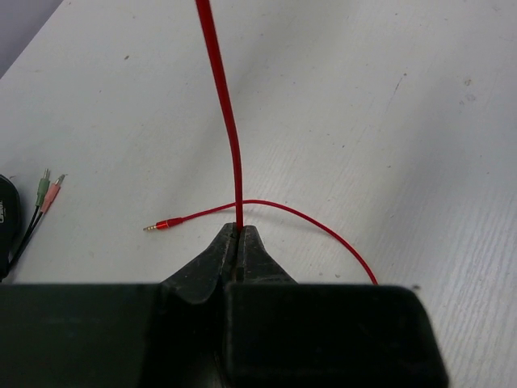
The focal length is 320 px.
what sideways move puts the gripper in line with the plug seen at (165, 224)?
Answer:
Left 7.6 cm.
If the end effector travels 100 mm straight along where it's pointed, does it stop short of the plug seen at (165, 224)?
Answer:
No.
